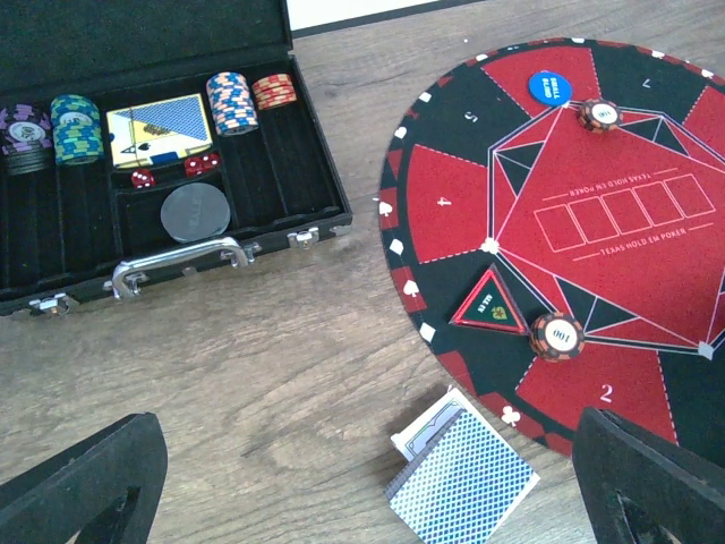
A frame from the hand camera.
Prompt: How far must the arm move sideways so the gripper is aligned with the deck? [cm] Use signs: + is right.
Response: +6.5

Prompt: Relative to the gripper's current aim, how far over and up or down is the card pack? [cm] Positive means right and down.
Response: (-20.2, -2.7)

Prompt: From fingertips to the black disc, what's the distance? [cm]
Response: 35.4

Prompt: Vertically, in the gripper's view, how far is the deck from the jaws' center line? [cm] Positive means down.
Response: +18.3

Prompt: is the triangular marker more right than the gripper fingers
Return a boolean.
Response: True

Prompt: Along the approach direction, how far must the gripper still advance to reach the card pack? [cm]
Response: 37.7

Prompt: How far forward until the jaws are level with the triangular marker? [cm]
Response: 27.2

